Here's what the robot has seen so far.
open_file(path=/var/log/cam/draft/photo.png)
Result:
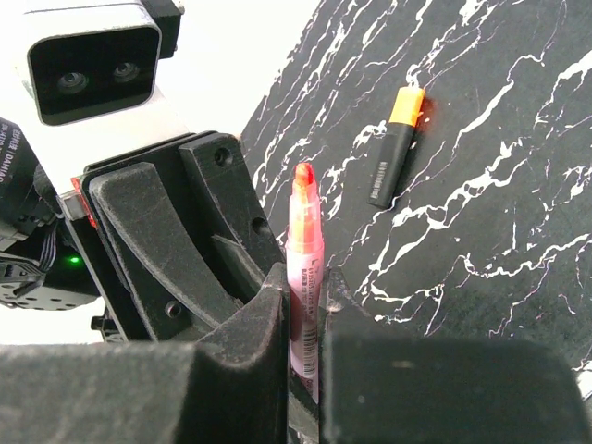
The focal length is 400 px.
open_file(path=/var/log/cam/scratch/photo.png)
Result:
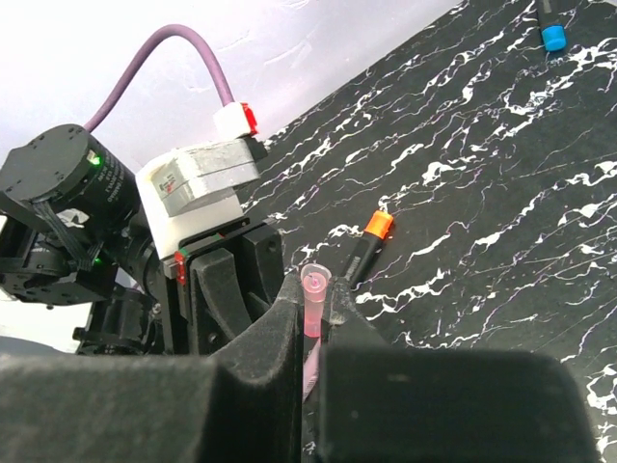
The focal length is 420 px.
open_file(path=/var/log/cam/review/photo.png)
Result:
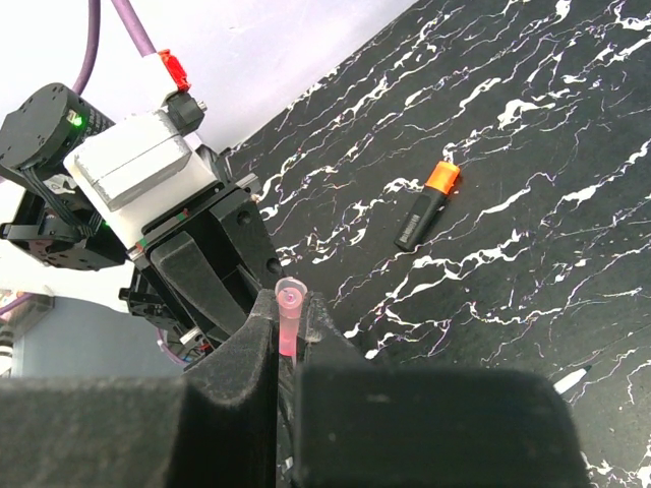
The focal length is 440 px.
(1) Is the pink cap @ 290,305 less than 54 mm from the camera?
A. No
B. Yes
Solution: A
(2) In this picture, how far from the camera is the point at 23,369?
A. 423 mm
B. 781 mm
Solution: B
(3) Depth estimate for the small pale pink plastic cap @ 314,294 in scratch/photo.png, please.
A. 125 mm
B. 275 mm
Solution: A
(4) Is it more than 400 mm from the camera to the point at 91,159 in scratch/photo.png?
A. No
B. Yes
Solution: A
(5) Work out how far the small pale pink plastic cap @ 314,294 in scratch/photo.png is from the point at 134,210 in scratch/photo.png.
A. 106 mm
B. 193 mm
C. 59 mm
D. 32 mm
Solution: B
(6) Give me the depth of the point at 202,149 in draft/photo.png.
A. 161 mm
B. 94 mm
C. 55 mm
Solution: A
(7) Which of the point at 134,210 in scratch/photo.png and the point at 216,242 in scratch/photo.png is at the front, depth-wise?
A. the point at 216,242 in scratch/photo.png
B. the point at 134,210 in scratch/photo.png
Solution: A
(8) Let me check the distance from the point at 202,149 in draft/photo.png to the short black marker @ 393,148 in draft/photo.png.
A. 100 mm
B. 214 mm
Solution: B
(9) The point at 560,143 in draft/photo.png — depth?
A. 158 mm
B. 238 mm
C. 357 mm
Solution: B
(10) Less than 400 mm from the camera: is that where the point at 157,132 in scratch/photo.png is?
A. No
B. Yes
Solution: A
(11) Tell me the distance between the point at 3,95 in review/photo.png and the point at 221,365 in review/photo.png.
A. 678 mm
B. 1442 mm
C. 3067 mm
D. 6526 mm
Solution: A
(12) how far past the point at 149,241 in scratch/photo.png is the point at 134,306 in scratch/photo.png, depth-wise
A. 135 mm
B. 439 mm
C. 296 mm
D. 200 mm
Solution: D
